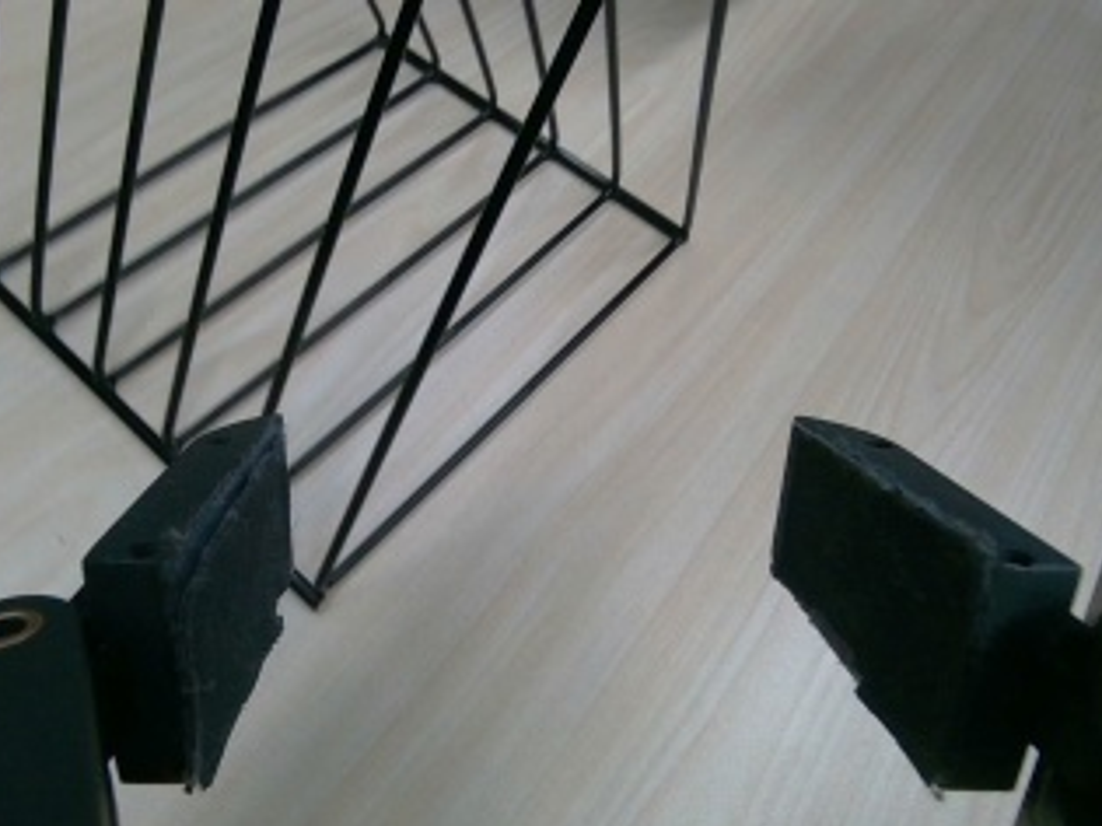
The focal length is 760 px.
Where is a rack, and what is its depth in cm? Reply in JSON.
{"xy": [281, 278], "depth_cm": 26.5}
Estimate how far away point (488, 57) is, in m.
0.33
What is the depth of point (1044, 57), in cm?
37.7
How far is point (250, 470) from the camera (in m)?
0.08
